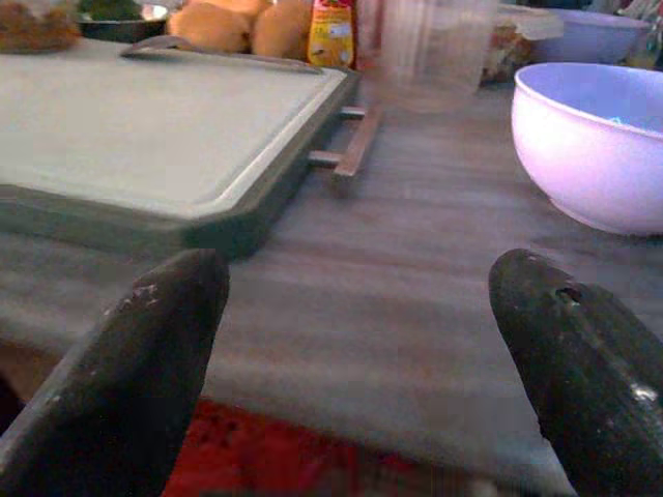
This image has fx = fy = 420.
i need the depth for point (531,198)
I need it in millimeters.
Its depth is about 250 millimeters.

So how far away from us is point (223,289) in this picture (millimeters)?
I'd say 95 millimeters.

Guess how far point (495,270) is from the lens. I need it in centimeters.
The camera is 9.7 centimeters from point (495,270).

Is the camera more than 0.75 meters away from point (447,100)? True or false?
False.

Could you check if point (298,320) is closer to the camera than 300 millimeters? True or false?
True.

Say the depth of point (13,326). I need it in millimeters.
Approximately 149 millimeters.

